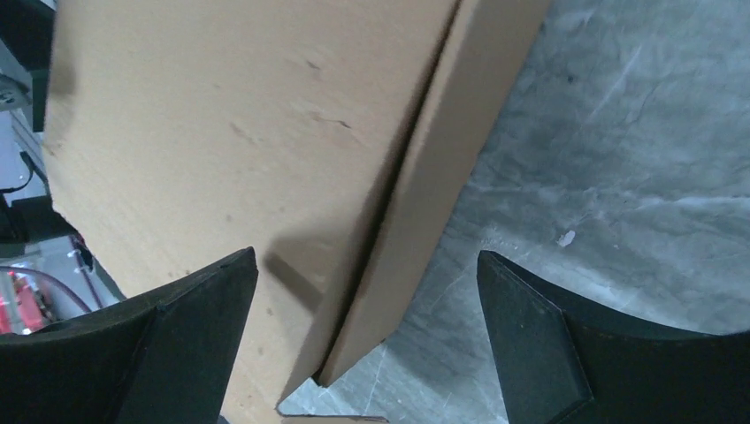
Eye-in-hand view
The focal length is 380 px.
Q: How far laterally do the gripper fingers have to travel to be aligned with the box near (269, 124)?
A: Left by 4 centimetres.
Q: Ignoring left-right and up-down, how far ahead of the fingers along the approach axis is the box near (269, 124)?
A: Approx. 3 centimetres.
